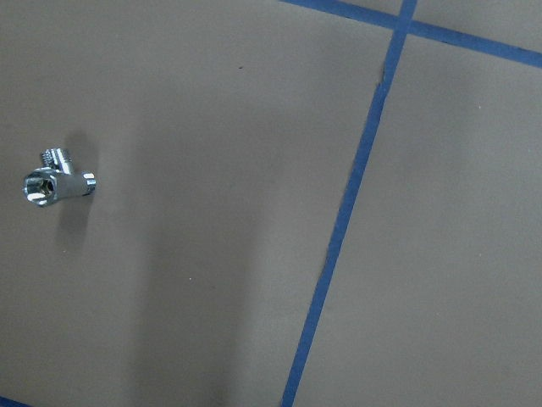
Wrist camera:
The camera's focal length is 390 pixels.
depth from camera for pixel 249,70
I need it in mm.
307 millimetres from the camera.
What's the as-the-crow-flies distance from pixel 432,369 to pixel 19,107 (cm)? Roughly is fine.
My estimate is 40 centimetres.
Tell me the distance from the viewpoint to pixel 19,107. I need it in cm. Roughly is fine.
Looks like 32 centimetres.
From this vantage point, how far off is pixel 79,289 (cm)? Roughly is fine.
It's 34 centimetres away.
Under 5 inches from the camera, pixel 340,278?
No
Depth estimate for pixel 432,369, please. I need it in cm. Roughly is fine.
Pixel 432,369 sits about 32 centimetres away.
